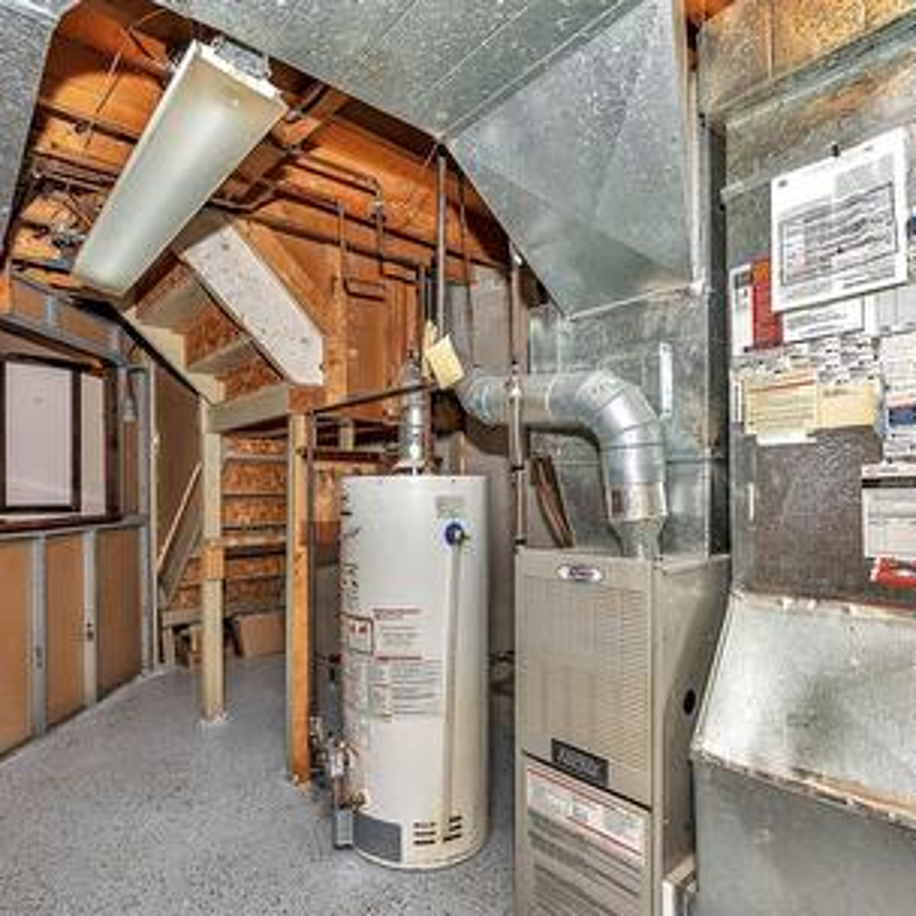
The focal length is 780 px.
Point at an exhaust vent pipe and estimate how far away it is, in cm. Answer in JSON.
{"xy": [610, 429], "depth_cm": 229.5}
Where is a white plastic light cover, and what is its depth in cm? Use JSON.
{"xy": [176, 167], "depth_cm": 230.7}
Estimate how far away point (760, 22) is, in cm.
204.0
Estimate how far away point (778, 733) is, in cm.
190.0
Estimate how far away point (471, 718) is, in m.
2.90
